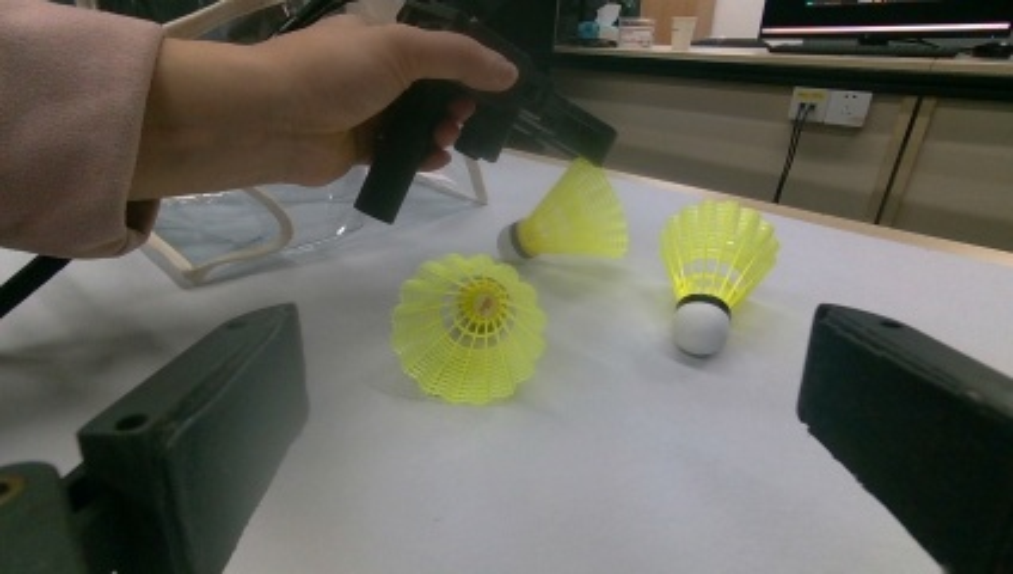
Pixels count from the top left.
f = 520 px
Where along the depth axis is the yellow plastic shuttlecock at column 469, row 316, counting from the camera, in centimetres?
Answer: Its depth is about 25.9 centimetres.
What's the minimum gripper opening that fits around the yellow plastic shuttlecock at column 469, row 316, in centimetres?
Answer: roughly 6.4 centimetres
